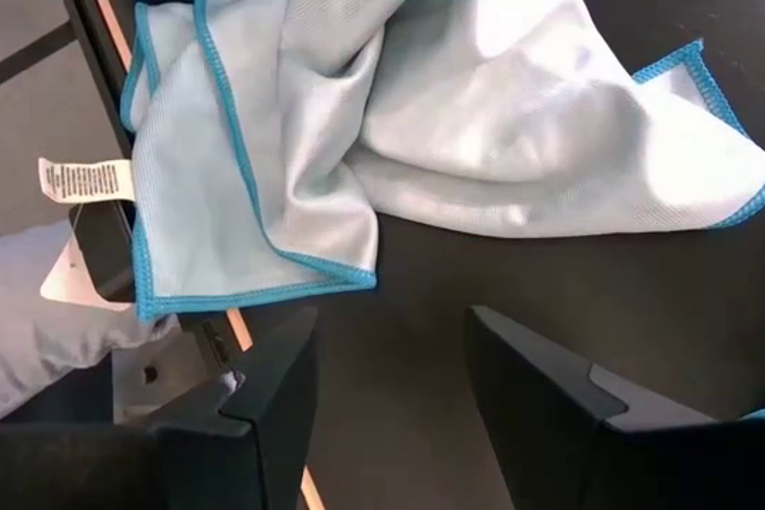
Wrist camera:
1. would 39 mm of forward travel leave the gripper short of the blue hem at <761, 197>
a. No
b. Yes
b
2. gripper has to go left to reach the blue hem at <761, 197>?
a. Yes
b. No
b
